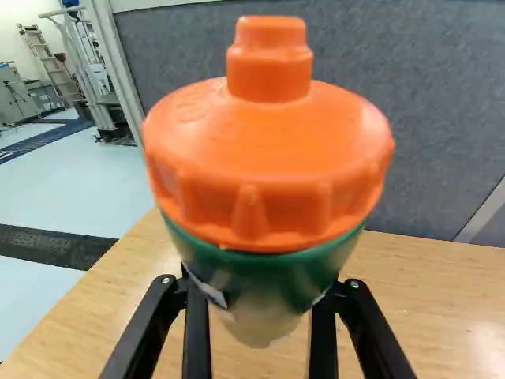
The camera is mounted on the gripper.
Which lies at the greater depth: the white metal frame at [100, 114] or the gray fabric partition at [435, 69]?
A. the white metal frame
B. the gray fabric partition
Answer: A
